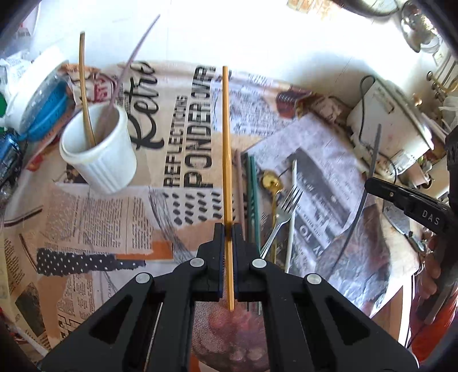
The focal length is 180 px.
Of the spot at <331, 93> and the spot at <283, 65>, the spot at <331, 93> is lower.
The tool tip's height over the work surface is 9 cm.
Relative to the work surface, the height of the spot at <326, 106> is 4 cm.
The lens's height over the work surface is 22 cm.
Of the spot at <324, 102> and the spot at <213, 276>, the spot at <213, 276> is higher.
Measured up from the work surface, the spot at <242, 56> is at 8 cm.
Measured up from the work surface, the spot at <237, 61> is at 7 cm.
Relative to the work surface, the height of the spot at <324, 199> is 0 cm.
